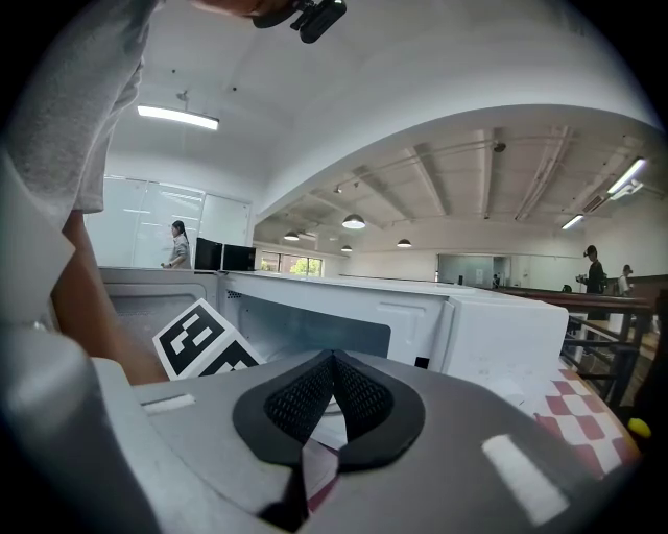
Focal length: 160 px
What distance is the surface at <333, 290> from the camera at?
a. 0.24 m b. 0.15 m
b
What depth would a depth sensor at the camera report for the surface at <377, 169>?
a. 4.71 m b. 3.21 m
b
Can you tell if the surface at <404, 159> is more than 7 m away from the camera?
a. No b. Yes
a
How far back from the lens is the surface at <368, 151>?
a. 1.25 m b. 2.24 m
a
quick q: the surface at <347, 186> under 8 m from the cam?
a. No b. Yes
b
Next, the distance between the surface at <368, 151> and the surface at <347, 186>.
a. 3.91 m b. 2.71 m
b
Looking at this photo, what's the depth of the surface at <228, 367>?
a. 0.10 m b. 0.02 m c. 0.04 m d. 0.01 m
a
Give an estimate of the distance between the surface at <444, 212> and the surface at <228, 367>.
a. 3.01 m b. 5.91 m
b
